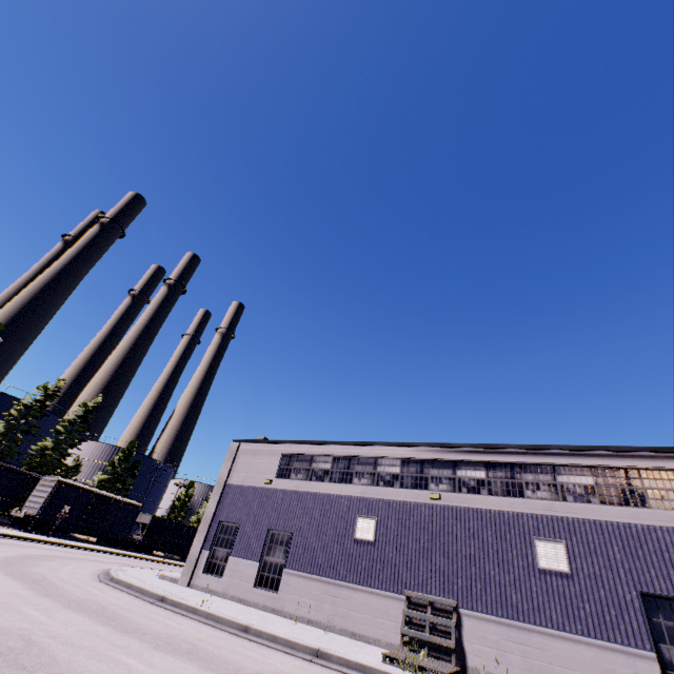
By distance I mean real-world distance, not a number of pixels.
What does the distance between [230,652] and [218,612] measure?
4191mm

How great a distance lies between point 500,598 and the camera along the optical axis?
12133mm

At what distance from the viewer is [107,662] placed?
598 centimetres

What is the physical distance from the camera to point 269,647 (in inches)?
395

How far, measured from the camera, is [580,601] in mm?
11234

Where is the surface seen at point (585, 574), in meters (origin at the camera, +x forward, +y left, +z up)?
(11.58, -8.52, -8.16)

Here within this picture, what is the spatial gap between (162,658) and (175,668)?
59 centimetres

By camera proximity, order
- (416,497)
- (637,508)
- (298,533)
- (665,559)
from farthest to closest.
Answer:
(298,533)
(416,497)
(637,508)
(665,559)

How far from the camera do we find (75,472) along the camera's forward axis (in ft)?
153

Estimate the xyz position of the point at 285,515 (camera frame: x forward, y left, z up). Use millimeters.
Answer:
(17641, 2674, -9344)

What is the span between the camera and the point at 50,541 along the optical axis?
28.1m

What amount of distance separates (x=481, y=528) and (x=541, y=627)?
3236 millimetres

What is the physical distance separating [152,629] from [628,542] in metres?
15.2

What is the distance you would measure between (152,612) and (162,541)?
41370 mm

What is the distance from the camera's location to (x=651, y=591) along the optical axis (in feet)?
35.1

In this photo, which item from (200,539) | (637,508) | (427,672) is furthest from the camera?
(200,539)

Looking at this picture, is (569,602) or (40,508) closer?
(569,602)

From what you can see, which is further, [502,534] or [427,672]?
[502,534]

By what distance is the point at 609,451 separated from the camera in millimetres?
13336

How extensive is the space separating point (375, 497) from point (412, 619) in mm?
4653

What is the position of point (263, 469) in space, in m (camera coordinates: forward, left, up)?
(20.02, 4.35, -7.85)

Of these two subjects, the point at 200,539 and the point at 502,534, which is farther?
the point at 200,539

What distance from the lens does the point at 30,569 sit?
1372 centimetres
